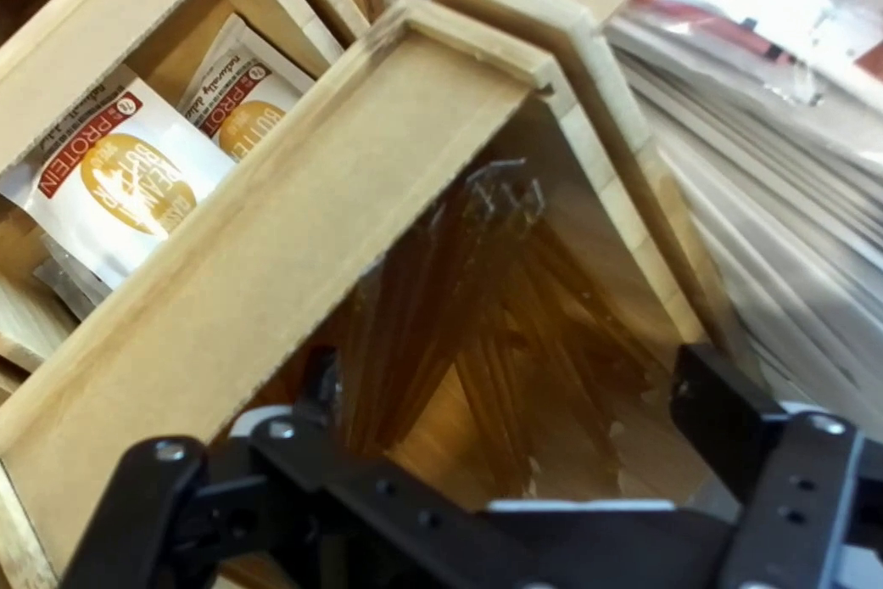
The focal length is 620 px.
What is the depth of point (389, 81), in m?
0.157
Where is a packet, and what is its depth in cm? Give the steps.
Position in the image: (115, 176)
Edge pixels: (53, 238), (176, 112)
Apparent span = √((176 - 53)² + (238 - 112)²) = 176 px
True span ≈ 6.8 cm
Distance from the camera = focal length · true span / apparent span = 620 · 6.8 / 176 = 24.0 cm
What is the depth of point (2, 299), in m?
0.233
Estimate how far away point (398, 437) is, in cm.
26.2
